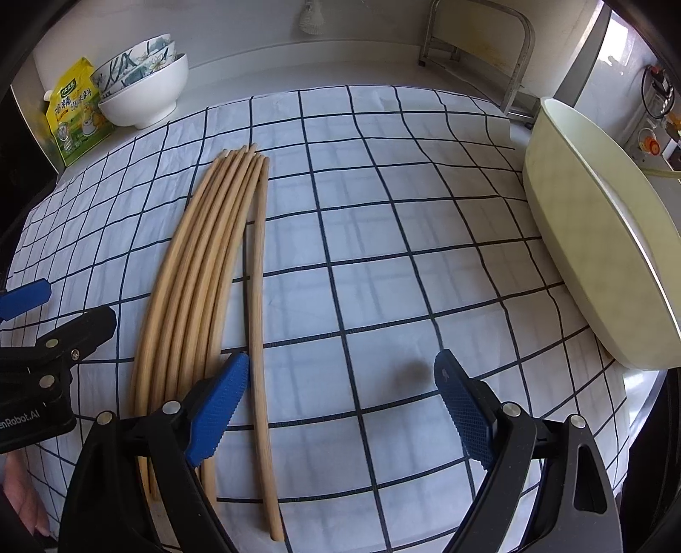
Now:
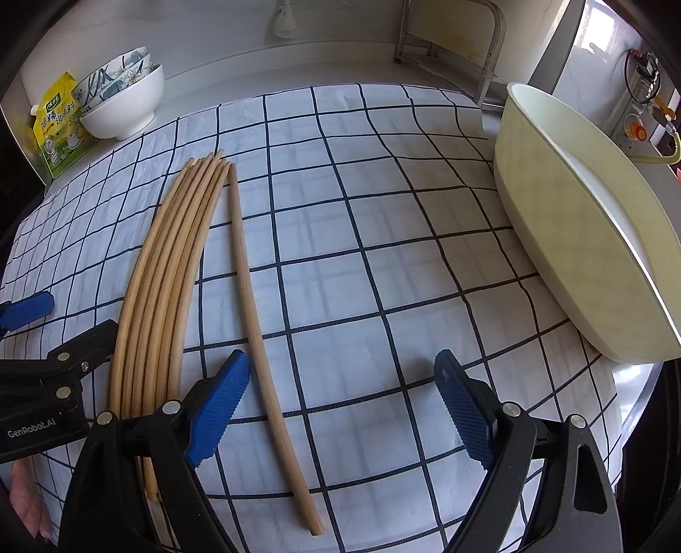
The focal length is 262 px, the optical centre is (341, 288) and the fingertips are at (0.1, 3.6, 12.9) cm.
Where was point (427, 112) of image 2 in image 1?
[460, 118]
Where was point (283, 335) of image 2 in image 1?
[336, 336]
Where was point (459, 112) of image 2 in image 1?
[489, 120]
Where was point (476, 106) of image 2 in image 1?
[504, 116]
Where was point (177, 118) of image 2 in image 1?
[206, 108]
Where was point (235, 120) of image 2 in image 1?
[268, 114]
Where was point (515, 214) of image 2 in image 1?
[545, 225]
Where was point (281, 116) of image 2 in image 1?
[317, 113]
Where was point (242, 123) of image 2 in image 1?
[276, 118]
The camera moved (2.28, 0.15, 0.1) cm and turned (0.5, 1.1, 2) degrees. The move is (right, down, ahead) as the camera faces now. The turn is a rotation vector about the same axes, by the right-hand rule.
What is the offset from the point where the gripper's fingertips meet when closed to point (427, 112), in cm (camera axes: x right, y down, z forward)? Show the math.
Match in image 1: (460, 118)
Lens distortion: too large to triangulate
Depth by eye ≈ 19.4 cm
Right of the camera ≈ 8.1 cm
Down from the camera ≈ -16.5 cm
Offset = (right, down, depth) − fingertips = (8.1, -16.5, 19.4) − (0.1, 3.6, 12.9) = (8.0, -20.1, 6.5) cm
If I closed now, would that point be between the fingertips? no
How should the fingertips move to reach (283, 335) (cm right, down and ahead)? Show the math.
Match in image 1: (336, 336)
Lens distortion: small
With the camera's turn undone = (336, 336) rotated by (-0.5, -1.1, -2) degrees = (333, 339)
Shift in x = 333 − 283 = 50 px
Pixels from centre = 333 − 341 = -8 px
Depth = (focal length × move right − pixels from centre × move ahead) / shift = (262 × 2.28 − (-8) × 0.1) / 50 = (597.36 − (-0.8)) / 50 = 598.16 / 50 = 12.0 cm
Right of the camera = (x − centre x) × depth / focal length = (283 − 341) × 12.0 / 262 = -2.7 cm
Down from the camera = (y − centre y) × depth / focal length = (335 − 288) × 12.0 / 262 = 2.2 cm
Offset = (right, down, depth) − fingertips = (-2.7, 2.2, 12.0) − (0.1, 3.6, 12.9) = (-2.8, -1.4, -0.9) cm
If I closed now, would that point be between the fingertips? maybe
